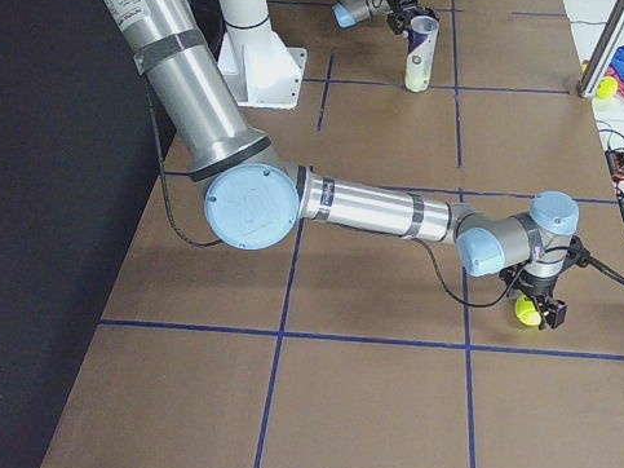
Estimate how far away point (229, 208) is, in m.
0.597
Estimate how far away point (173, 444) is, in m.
0.906
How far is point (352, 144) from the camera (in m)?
1.340
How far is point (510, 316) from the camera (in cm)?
104.5
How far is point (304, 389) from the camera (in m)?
0.961
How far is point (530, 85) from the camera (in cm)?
147.4
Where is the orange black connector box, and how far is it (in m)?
(618, 159), 1.379 m
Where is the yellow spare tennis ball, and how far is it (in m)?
(609, 88), 1.548 m
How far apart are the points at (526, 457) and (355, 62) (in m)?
1.177
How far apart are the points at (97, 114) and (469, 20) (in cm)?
122.0
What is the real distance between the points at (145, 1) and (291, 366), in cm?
72.3
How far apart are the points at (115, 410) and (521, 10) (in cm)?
168.7
